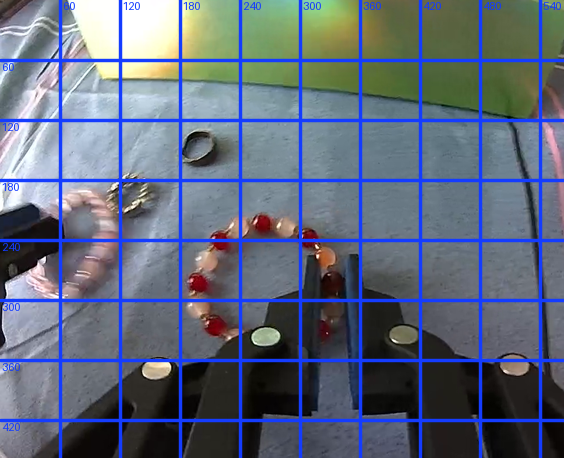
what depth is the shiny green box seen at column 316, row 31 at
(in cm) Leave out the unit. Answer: 14.8
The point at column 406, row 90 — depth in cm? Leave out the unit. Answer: 16.5
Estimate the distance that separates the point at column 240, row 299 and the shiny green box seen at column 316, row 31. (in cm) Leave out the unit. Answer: 12.2
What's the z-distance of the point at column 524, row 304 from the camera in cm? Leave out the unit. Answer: 11.5
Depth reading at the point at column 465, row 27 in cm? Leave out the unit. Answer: 12.3
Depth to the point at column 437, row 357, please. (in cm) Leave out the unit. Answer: 6.9
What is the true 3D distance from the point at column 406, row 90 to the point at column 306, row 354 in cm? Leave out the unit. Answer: 14.4
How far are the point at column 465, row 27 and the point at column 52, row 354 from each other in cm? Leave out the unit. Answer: 23.0
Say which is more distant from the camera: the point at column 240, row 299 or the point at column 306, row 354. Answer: point at column 240, row 299
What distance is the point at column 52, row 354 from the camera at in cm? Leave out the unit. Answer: 12.7
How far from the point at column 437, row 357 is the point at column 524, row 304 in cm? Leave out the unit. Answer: 7.6
